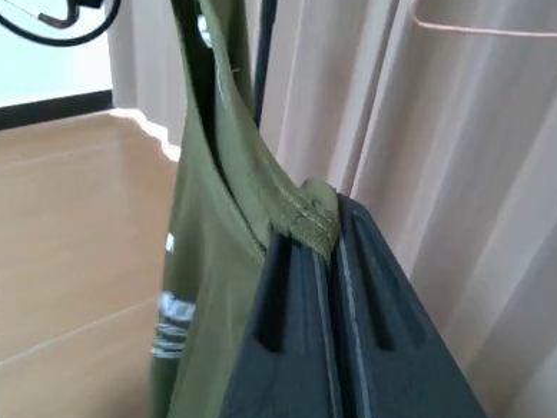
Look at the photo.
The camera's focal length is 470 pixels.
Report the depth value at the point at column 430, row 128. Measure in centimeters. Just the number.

78.2

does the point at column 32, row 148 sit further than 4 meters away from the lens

no

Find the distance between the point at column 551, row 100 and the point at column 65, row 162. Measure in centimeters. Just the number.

149.8

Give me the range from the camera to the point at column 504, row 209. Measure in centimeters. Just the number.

73.7

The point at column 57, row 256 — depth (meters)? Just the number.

1.308

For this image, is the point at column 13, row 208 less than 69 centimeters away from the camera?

no

